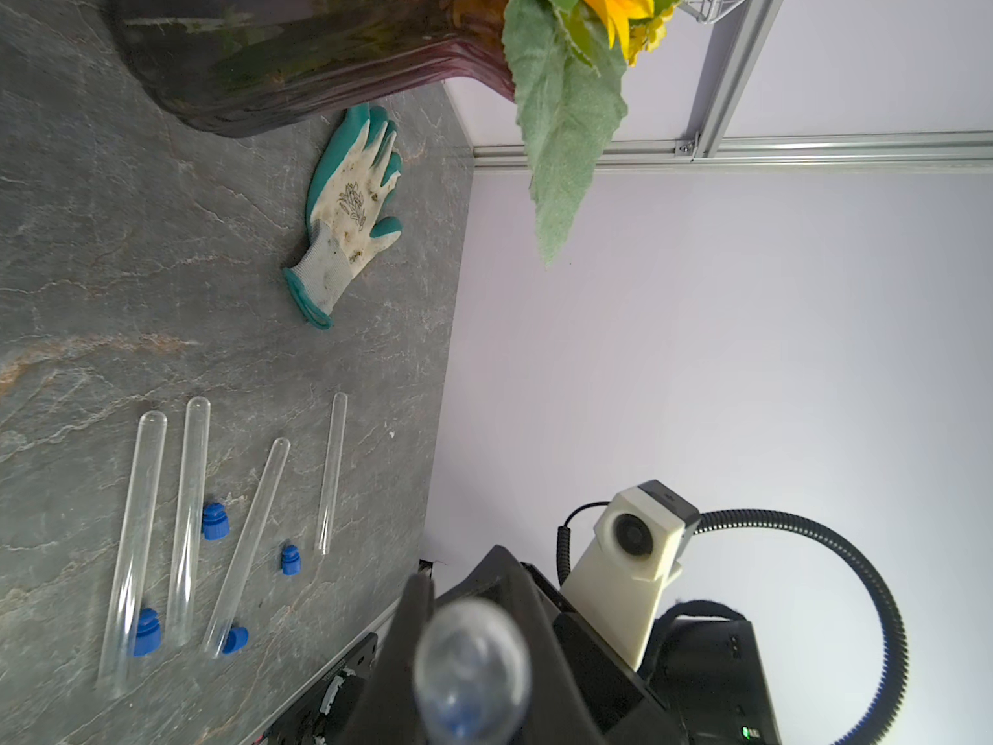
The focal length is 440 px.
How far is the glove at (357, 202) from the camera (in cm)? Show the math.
Physical size ≈ 20.9 cm
Opposite edges: (318, 327), (386, 112)
Apparent size = √((386 − 318)² + (327 − 112)²) = 225 px
Depth = focal length × physical size ÷ apparent size = 440 × 20.9 ÷ 225 = 40.9 cm
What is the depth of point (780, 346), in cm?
67.2
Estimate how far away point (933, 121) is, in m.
0.600
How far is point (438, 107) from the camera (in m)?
0.610
